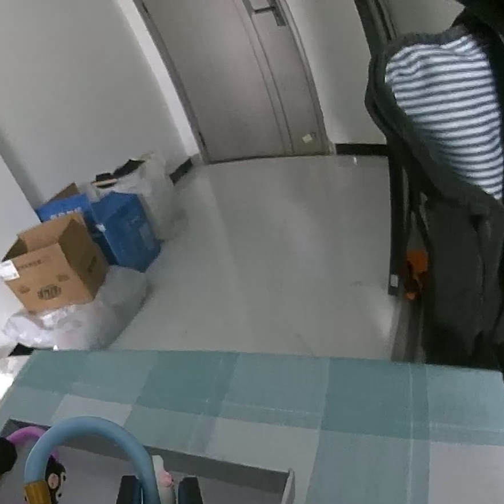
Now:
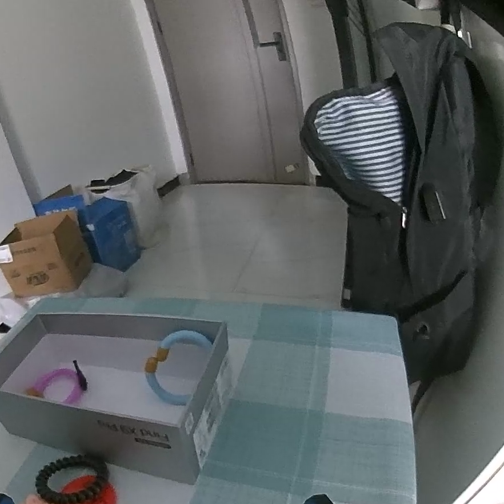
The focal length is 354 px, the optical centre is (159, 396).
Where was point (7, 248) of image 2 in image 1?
[10, 264]
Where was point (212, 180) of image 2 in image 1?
[226, 159]
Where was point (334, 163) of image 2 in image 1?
[418, 141]
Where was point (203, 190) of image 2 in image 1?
[218, 171]
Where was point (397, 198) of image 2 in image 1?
[498, 195]
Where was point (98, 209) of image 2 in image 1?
[107, 206]
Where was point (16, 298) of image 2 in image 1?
[29, 314]
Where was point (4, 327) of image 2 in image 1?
[20, 348]
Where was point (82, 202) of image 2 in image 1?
[87, 201]
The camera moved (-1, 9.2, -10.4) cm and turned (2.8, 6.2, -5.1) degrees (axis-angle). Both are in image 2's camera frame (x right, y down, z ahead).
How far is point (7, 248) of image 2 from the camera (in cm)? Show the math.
Same point in image 1: (10, 264)
Lens distortion: too large to triangulate
Depth ≈ 99.5 cm
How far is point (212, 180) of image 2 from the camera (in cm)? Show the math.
Same point in image 1: (226, 159)
Lens distortion: too large to triangulate
Depth ≈ 213.6 cm
